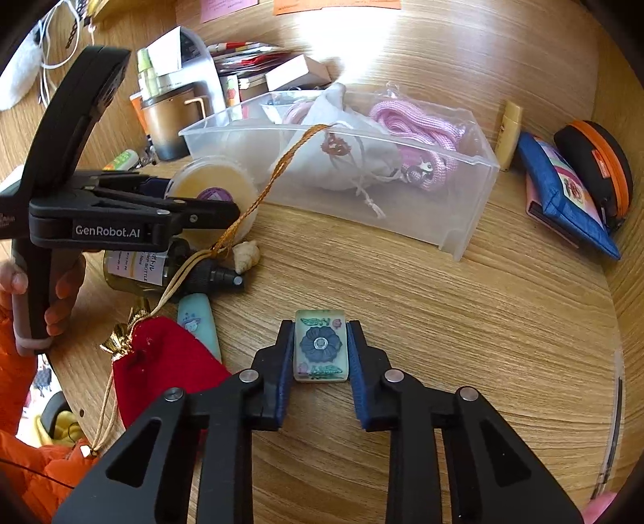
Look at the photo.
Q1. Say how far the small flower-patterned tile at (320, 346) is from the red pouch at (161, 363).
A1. 8.0 cm

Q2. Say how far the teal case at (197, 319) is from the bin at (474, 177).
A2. 17.5 cm

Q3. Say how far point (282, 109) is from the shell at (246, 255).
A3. 24.5 cm

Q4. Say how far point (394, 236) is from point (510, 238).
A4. 11.7 cm

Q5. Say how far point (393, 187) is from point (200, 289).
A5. 13.5 cm

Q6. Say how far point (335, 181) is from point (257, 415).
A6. 14.9 cm

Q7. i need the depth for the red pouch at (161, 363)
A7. 9.9 cm

